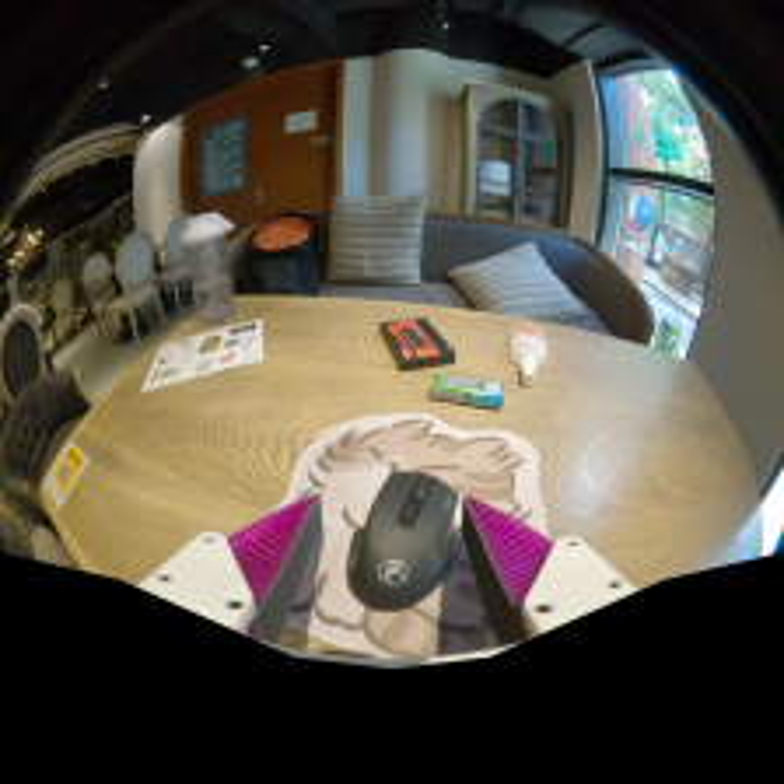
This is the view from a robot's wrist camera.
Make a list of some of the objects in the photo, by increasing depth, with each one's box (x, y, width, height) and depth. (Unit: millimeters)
black computer mouse: [346, 472, 116, 140], 185 mm
cartoon mouse pad: [280, 413, 266, 245], 280 mm
white plastic bottle: [511, 322, 39, 63], 420 mm
clear plastic cup: [182, 214, 52, 108], 421 mm
black and red box: [378, 318, 77, 53], 430 mm
white sticker sheet: [140, 318, 122, 74], 454 mm
gray sofa: [228, 214, 426, 132], 1004 mm
striped pillow: [448, 242, 136, 80], 1107 mm
black backpack: [238, 210, 80, 84], 1153 mm
striped pillow: [326, 196, 101, 88], 1240 mm

